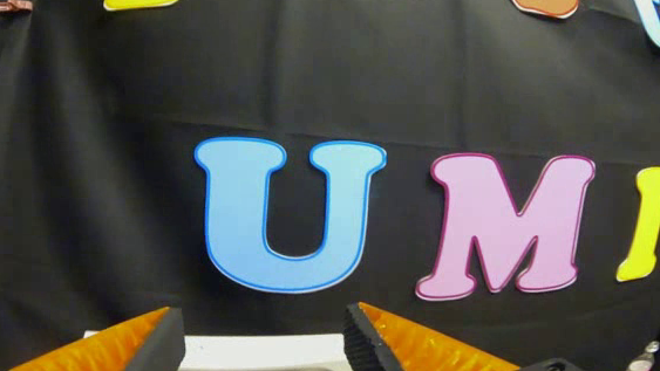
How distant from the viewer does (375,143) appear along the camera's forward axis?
63.4 centimetres

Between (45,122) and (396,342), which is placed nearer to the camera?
(396,342)

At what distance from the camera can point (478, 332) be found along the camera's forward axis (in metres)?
0.64

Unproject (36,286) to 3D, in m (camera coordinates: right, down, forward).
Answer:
(-0.595, 0.273, 0.590)

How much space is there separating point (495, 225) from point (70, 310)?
85.3 centimetres

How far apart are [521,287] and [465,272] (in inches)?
5.05

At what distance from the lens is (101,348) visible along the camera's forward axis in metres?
0.10

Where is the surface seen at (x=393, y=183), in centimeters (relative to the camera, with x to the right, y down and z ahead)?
(10.9, -0.3, 63.6)

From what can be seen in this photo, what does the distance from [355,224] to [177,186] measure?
0.32 meters

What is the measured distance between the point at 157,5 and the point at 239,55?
226 mm

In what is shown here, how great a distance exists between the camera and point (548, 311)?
2.018 feet

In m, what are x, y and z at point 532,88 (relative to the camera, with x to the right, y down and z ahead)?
(0.398, -0.191, 0.624)

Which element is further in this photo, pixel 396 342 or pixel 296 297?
pixel 296 297

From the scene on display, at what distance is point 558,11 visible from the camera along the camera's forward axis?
0.61 meters

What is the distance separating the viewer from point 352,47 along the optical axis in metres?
0.63

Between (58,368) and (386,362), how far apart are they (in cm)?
10.1

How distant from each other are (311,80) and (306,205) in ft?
0.81

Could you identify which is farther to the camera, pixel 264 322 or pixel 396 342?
pixel 264 322

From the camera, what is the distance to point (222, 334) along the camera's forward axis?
64.3 cm

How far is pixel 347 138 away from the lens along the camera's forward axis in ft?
2.08

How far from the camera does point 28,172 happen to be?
59.2cm
